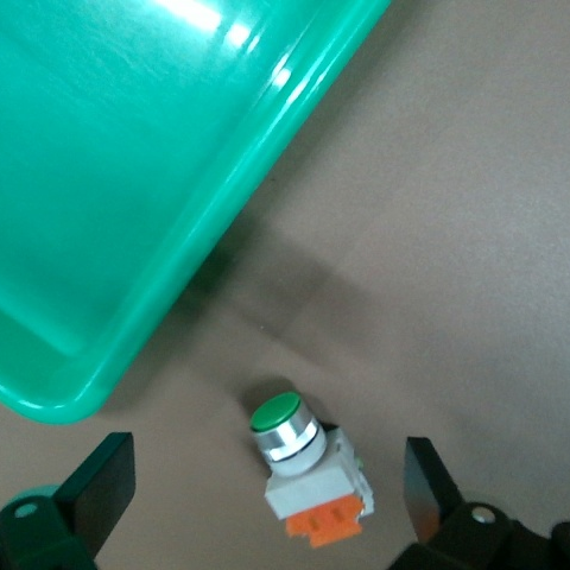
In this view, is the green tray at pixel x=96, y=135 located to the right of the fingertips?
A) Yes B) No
B
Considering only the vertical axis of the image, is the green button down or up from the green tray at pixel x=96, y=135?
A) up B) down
B
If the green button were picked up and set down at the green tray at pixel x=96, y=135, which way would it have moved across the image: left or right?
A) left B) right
A
